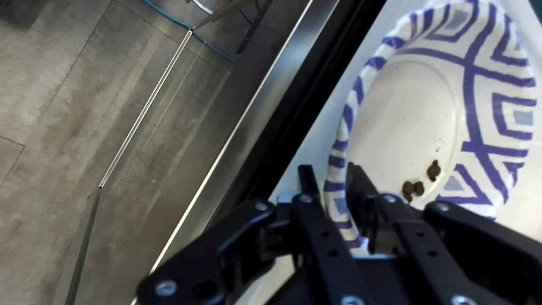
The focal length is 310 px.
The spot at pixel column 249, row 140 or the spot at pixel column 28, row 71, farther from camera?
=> The spot at pixel column 28, row 71.
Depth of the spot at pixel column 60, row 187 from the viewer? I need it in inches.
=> I'd say 35.1 inches.
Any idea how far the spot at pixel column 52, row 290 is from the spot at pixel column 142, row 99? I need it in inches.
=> roughly 25.6 inches
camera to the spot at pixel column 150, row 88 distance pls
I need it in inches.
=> 36.3 inches, roughly.
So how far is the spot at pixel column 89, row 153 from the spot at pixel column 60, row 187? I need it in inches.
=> It's about 4.9 inches.
